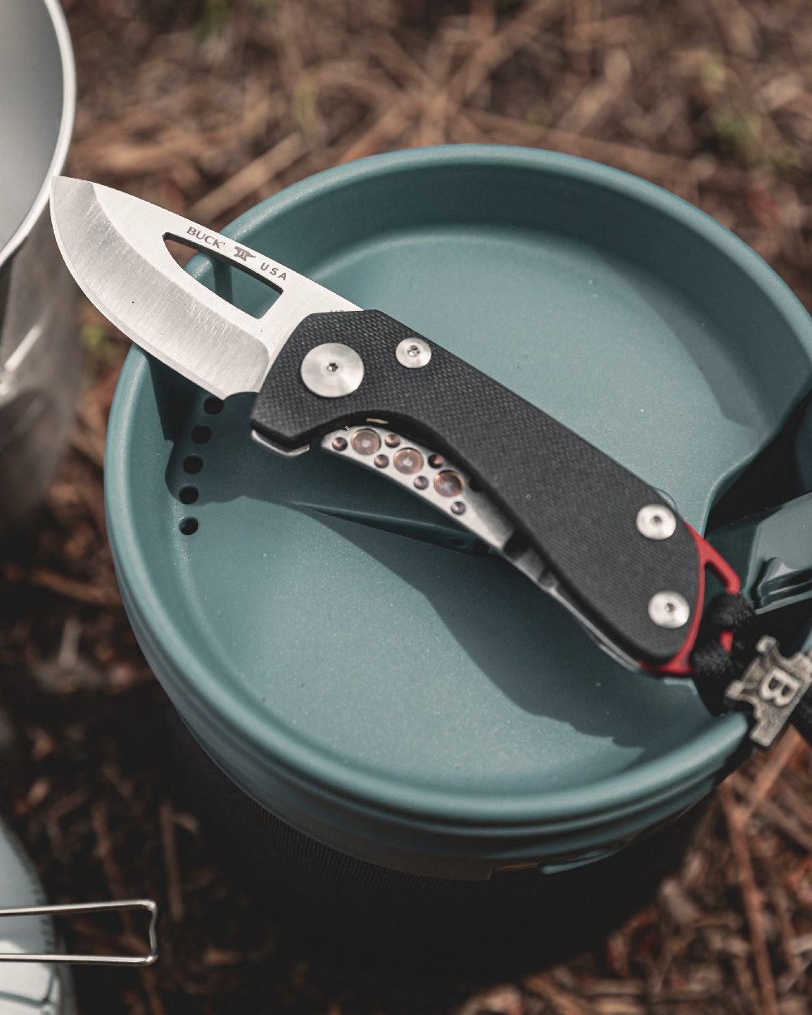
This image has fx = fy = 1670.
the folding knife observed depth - 26.1 centimetres
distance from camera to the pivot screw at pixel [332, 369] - 26.2 centimetres
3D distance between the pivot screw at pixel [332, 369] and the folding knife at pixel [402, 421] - 1.4 centimetres
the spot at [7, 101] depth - 33.1 centimetres
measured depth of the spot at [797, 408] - 28.0 centimetres
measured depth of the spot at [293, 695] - 26.3 centimetres
